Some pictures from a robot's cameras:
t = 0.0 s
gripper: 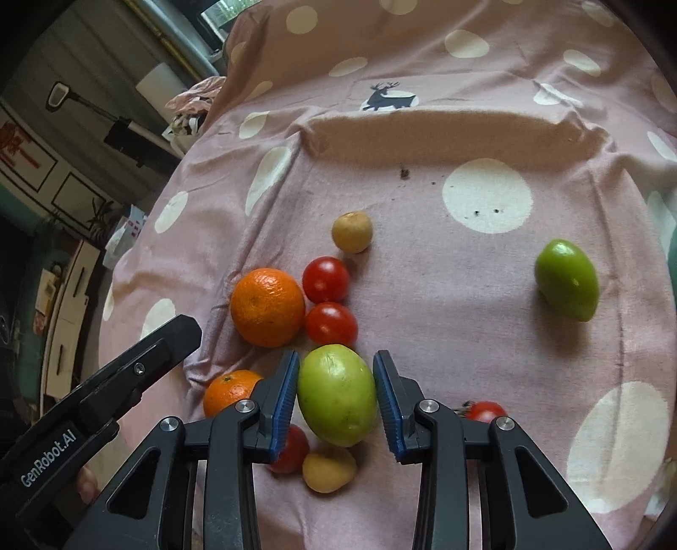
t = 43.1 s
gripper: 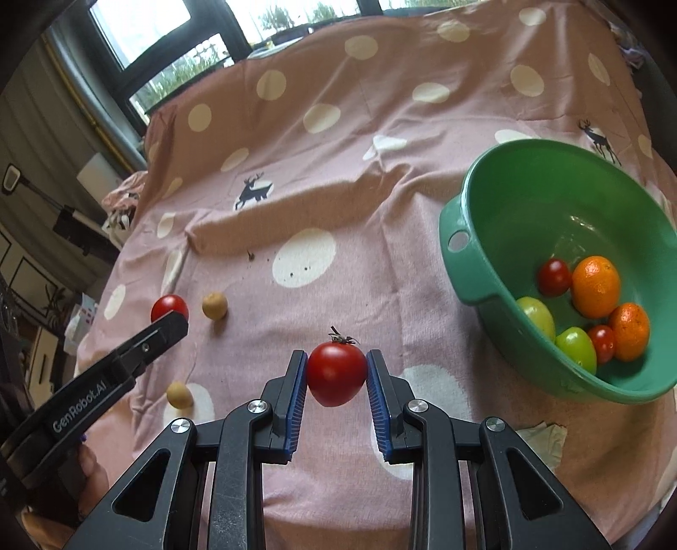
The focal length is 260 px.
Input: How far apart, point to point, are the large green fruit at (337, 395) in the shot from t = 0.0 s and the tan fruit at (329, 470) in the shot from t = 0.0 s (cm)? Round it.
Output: My estimate is 5 centimetres.
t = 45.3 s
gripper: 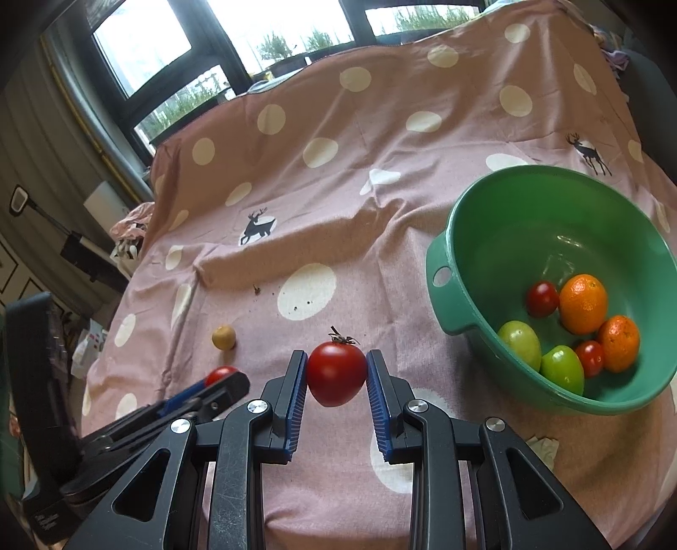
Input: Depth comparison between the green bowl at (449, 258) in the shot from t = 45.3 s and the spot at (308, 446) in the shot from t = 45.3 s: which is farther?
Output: the spot at (308, 446) in the shot from t = 45.3 s
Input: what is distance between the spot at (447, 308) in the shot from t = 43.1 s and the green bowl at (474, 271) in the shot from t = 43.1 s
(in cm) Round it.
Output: Looks like 4 centimetres.
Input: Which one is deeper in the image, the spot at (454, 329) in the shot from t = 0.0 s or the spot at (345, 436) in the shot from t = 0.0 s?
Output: Probably the spot at (454, 329) in the shot from t = 0.0 s.
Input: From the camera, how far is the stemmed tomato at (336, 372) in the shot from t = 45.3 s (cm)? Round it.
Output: Depth: 11 centimetres.
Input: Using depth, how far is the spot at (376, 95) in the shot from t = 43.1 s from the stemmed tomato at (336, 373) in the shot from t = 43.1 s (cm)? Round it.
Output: They're about 46 centimetres apart.
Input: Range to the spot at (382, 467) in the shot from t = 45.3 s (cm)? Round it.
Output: About 14 centimetres.
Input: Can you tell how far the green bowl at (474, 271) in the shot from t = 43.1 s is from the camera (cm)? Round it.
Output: Close to 11 centimetres.
